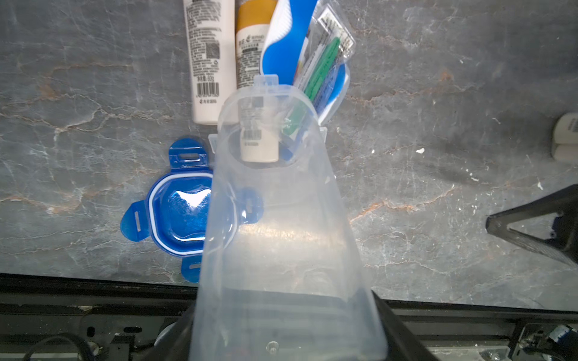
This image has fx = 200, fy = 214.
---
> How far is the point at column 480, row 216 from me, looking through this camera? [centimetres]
28.2 cm
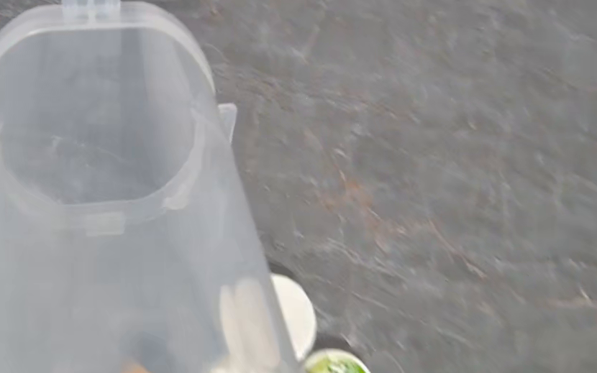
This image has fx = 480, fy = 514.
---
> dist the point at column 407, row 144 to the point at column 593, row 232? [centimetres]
12.4 cm
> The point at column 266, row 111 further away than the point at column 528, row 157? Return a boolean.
false
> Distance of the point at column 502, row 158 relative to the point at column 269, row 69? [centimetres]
15.2 cm
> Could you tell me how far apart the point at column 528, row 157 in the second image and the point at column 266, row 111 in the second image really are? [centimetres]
16.7 cm
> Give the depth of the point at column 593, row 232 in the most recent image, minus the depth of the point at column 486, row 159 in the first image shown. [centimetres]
9.7 cm
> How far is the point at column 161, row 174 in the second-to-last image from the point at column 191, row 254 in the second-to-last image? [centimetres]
7.9 cm
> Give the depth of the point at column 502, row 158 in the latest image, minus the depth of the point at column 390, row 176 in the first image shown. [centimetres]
11.2 cm
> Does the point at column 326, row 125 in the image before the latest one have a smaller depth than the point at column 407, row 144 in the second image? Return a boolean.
true
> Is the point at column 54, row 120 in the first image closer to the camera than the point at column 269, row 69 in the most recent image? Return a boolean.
true
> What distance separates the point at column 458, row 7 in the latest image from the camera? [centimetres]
37.2 cm
